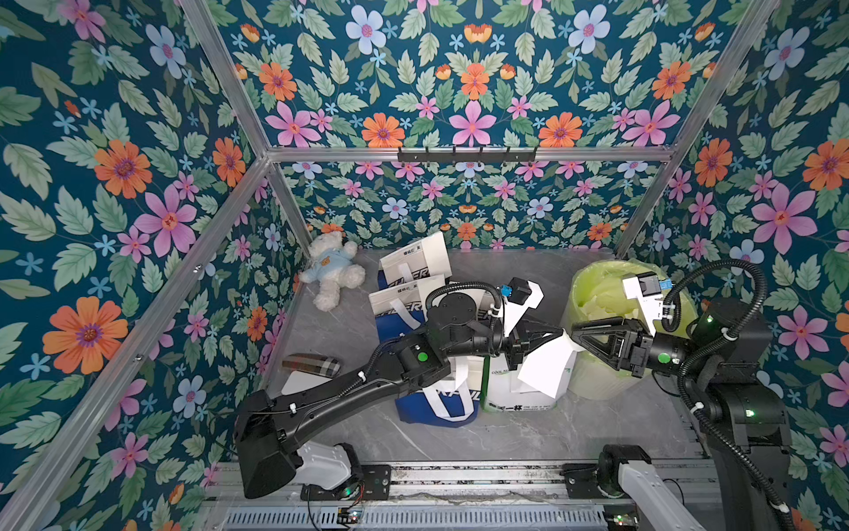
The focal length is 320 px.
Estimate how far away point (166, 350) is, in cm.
65.2
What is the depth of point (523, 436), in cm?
82.3
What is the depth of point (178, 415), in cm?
68.2
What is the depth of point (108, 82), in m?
0.539
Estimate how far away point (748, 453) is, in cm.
37.4
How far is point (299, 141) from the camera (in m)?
0.937
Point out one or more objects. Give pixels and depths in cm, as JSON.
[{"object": "white teddy bear blue shirt", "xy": [333, 268], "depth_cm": 107.1}]
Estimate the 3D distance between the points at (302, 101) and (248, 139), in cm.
19.3
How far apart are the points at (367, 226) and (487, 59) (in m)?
0.655
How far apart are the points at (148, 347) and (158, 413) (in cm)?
16.4
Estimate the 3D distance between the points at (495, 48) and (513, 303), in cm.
63.3
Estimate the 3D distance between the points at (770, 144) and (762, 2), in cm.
29.4
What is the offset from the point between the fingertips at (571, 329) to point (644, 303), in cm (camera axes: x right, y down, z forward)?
8.7, -4.5, -5.0
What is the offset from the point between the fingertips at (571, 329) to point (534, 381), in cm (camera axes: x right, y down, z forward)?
-5.1, 9.4, 3.6
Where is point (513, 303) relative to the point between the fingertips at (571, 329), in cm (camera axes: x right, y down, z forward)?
-10.1, -4.4, -3.1
